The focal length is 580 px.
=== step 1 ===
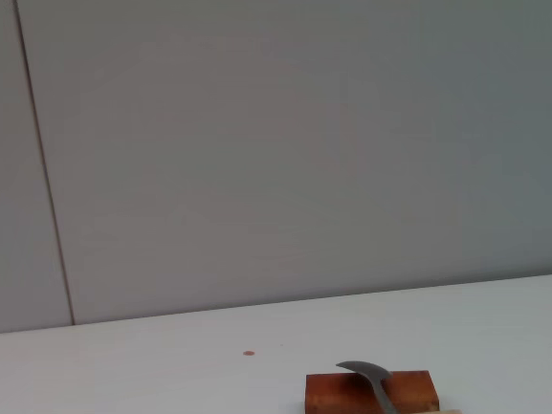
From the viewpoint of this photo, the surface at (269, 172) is 43.1 cm away.
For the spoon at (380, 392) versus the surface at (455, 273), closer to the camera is the spoon at (380, 392).
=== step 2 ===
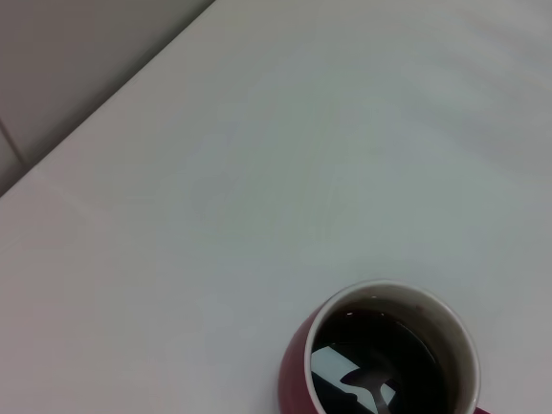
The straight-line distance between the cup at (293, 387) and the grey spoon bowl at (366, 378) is 7.5 cm.
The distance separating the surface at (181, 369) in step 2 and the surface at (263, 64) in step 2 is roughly 23.6 cm.
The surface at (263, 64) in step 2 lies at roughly 44.9 cm from the camera.
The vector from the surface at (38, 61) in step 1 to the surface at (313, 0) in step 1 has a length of 19.4 cm.
